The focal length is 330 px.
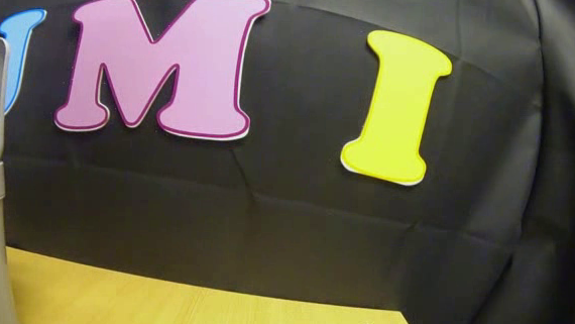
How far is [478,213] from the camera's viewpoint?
551 millimetres

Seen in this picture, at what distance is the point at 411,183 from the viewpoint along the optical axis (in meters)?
0.53

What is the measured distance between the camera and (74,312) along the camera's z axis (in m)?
0.38

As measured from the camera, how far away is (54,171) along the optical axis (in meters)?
0.47

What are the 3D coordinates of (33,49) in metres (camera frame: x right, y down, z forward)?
(-0.441, -0.290, 0.429)

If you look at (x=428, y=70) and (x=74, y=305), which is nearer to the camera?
(x=74, y=305)

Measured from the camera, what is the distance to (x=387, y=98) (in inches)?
19.92

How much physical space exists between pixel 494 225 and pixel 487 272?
123 millimetres

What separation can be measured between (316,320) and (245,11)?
61.5 centimetres

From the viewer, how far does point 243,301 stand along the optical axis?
0.54m

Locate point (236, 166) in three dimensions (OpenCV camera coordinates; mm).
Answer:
(-79, 6, 503)

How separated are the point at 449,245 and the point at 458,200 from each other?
10.4cm

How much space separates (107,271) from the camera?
0.54 m

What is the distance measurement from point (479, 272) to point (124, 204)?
0.73m

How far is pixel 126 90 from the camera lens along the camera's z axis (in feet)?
1.51

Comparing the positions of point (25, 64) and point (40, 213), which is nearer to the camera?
point (25, 64)

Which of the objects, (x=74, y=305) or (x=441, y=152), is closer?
(x=74, y=305)

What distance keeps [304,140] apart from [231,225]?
200 mm

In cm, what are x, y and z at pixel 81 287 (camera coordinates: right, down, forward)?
(-37.9, 23.7, 45.7)

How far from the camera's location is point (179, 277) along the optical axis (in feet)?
1.78

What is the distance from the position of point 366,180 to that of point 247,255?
0.26 metres
